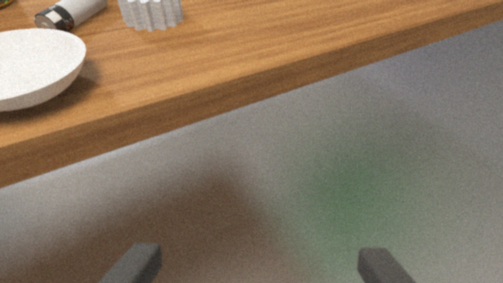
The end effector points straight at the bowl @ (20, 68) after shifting 15.5 centimeters to the left and 7.3 centimeters up.
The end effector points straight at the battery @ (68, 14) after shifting 14.9 centimeters to the left and 11.8 centimeters up.
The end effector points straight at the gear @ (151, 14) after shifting 8.8 centimeters to the left and 12.1 centimeters up.
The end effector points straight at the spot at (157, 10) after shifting 8.2 centimeters to the left and 12.3 centimeters up.
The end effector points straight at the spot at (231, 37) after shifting 2.4 centimeters to the left and 10.4 centimeters up.
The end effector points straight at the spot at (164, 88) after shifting 6.2 centimeters to the left and 6.0 centimeters up.
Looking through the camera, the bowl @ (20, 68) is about 18.2 centimeters away.
